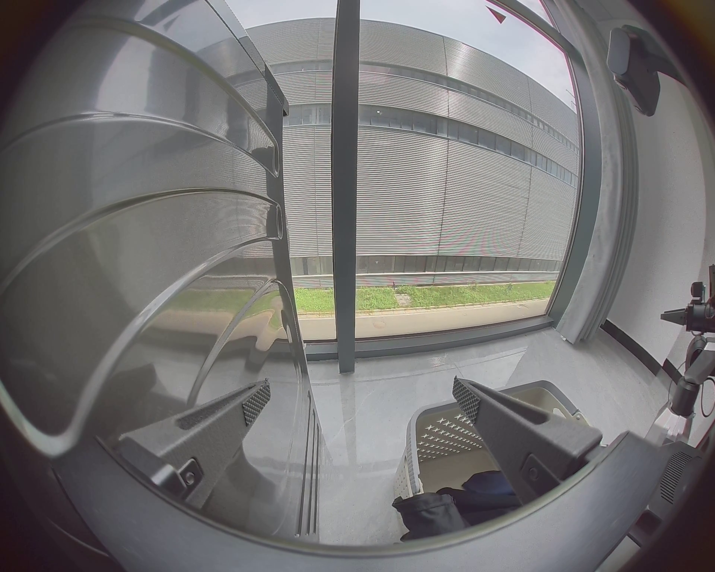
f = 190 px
Could you estimate how far the basket at 438,436 is from the camera?
A: 37 millimetres
B: 78 millimetres
C: 165 millimetres
D: 346 millimetres
Answer: D
is pixel 291,337 nearer to camera compared to pixel 316,391
A: No
B: Yes
Answer: B
If I'm looking through this camera, how far away is pixel 212,321?
A: 107 millimetres
B: 57 millimetres
C: 200 millimetres
D: 373 millimetres
Answer: A
What distance separates pixel 424,119 from the camera?
A: 955 millimetres
B: 554 millimetres
Answer: B
Depth-wise, which is further back, pixel 454,244 or pixel 259,164?
A: pixel 454,244
B: pixel 259,164
Answer: A
Quick check: how far is pixel 424,119 from the basket at 438,436?
A: 639 millimetres
B: 1497 millimetres
C: 417 millimetres
D: 978 millimetres
Answer: D
